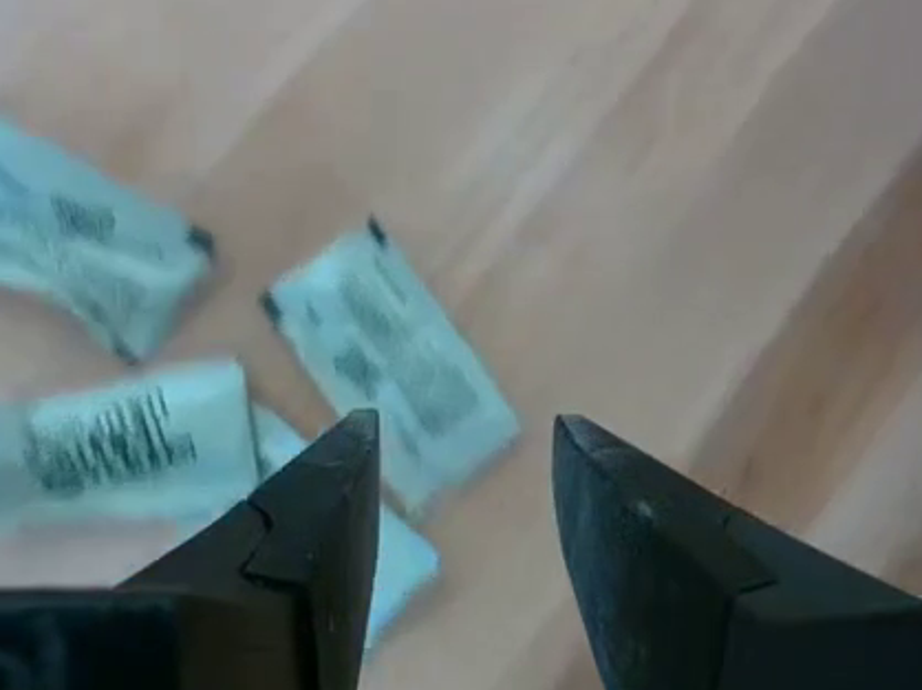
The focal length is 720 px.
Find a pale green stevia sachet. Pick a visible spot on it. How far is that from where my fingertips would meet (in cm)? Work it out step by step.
Where the fingertips would meet: pixel (476, 453), depth: about 11.0 cm
Pale green stevia sachet: pixel (12, 212), depth: about 14.9 cm
Forward = object depth - fingertip depth = 14.9 - 11.0 = 3.9 cm
Right of the fingertips: about -9.3 cm
Down from the fingertips: about -4.3 cm
Distance = sqrt(forward^2 + right^2 + down^2) = sqrt(3.9^2 + (-9.3)^2 + (-4.3)^2) = 11.0 cm
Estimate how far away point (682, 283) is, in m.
0.184
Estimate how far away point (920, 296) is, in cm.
19.6
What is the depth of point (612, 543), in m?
0.086
